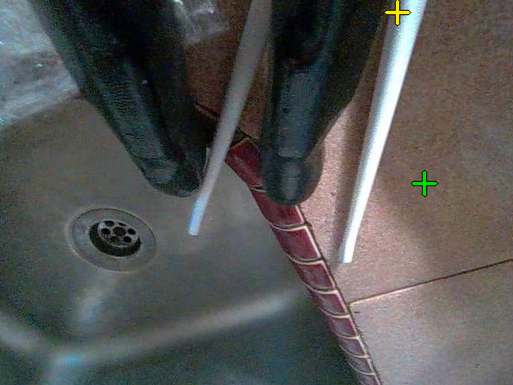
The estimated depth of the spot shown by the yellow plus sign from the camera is 3 inches.
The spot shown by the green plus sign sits 5 inches from the camera.
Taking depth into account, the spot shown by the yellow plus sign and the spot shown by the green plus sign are 2 inches apart.
